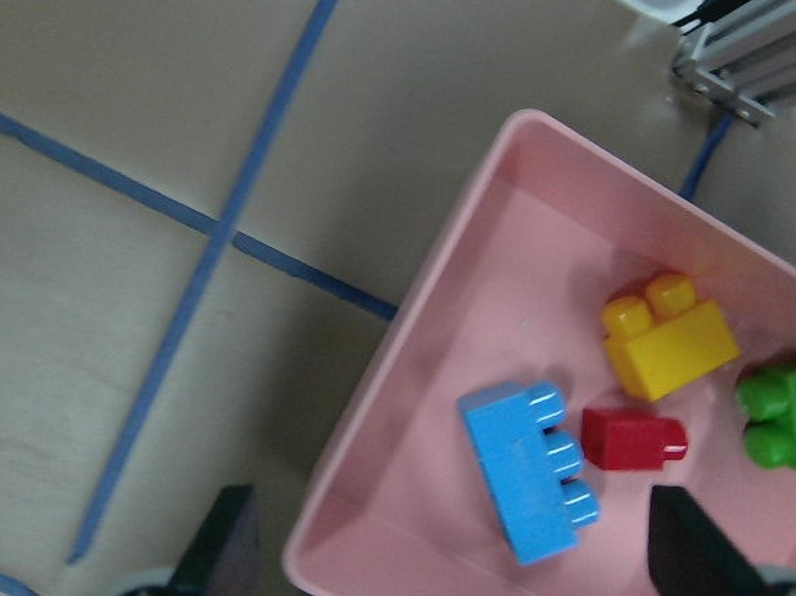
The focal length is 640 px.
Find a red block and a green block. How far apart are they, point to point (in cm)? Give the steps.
Red block: pixel (623, 440), depth ~ 37.0 cm
Green block: pixel (793, 401), depth ~ 38.3 cm
Difference across the image ~ 10.8 cm
Depth difference = 38.3 - 37.0 = 1.3 cm
Distance = sqrt(difference across the image**2 + depth difference**2) = sqrt(10.8**2 + 1.3**2) = 10.9 cm
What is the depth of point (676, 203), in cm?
29.8
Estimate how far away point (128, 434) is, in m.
0.373
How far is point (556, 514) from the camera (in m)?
0.366
